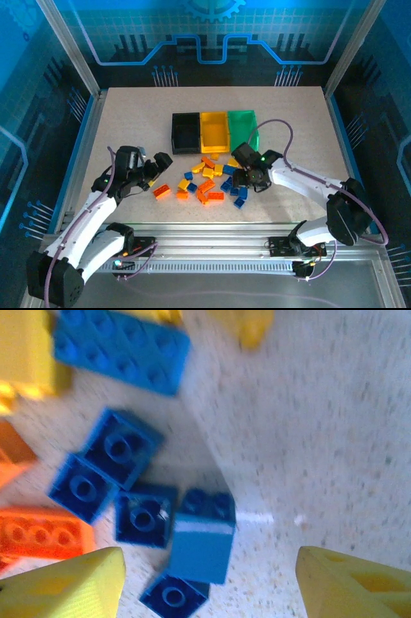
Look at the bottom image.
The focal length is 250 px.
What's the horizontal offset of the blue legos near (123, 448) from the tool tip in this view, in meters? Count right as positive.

-0.047

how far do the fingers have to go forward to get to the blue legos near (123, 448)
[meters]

0.059

